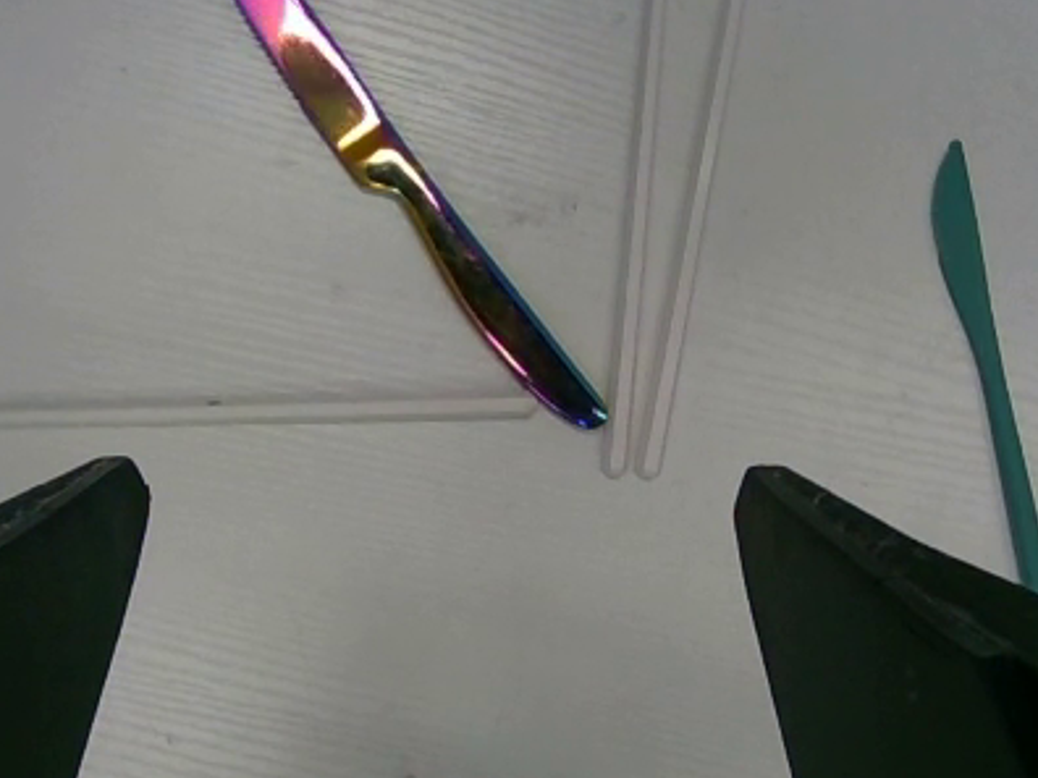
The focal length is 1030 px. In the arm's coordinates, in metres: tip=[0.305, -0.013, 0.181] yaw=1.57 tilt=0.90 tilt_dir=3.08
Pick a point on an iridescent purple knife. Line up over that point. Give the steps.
Iridescent purple knife: pixel (315, 69)
Spot straight below the gripper: (414, 431)
Offset right in the image: about -0.031 m
Offset up in the image: about 0.108 m
Image right, in the arm's axes = (cos(yaw), sin(yaw)) = (cos(1.57), sin(1.57)) = (0.001, 1.000)
Image up, in the arm's axes = (-sin(yaw), cos(yaw)) = (-1.000, 0.001)
Move = offset right * image right + offset up * image up = -0.031 * (0.001, 1.000) + 0.108 * (-1.000, 0.001) = (-0.108, -0.031) m
Goal = tip + move = (0.305, -0.013) + (-0.108, -0.031) = (0.197, -0.044) m
Length of the move = sqrt((-0.108)^2 + (-0.031)^2) = 0.112 m
Lined up to begin with (within 0.02 m)? 0.112 >= 0.02, so no
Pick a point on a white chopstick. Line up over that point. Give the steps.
White chopstick: pixel (677, 318)
Spot straight below the gripper: (414, 431)
Offset right in the image: about 0.080 m
Offset up in the image: about 0.035 m
Image right, in the arm's axes = (cos(yaw), sin(yaw)) = (cos(1.57), sin(1.57)) = (0.001, 1.000)
Image up, in the arm's axes = (-sin(yaw), cos(yaw)) = (-1.000, 0.001)
Move = offset right * image right + offset up * image up = 0.080 * (0.001, 1.000) + 0.035 * (-1.000, 0.001) = (-0.035, 0.080) m
Goal = tip + move = (0.305, -0.013) + (-0.035, 0.080) = (0.270, 0.067) m
Length of the move = sqrt((-0.035)^2 + 0.080^2) = 0.087 m
Lined up to begin with (within 0.02 m)? 0.087 >= 0.02, so no
